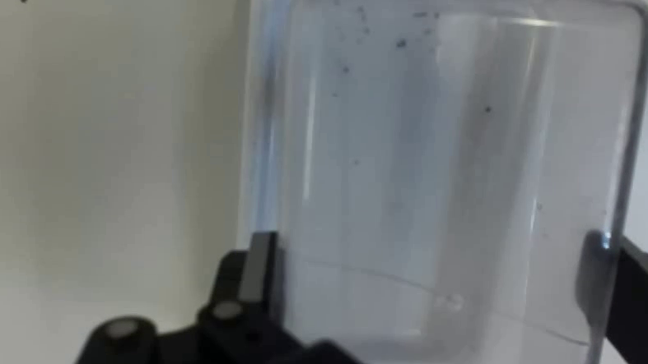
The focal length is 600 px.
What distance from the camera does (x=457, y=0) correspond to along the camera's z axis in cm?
19.2

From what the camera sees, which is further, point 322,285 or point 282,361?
point 322,285

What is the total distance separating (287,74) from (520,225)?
0.10 m

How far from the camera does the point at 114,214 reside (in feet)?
0.73

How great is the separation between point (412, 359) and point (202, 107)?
11.9 cm

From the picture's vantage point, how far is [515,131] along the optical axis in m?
0.20

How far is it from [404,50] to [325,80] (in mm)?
27

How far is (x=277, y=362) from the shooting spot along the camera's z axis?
0.10 m

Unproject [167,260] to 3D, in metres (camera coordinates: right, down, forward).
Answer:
(-0.060, 0.030, 0.231)

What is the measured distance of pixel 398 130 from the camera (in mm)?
204

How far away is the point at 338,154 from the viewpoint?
20.6 cm

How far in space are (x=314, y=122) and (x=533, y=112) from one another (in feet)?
0.24

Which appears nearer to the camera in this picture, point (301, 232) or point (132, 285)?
point (301, 232)

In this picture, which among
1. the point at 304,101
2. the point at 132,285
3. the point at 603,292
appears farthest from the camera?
the point at 132,285

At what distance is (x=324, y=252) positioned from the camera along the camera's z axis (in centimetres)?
21.4

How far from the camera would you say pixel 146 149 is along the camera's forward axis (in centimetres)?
21.6

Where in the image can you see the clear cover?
[414, 164]

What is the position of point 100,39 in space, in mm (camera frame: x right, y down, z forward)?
(-75, -48, 203)
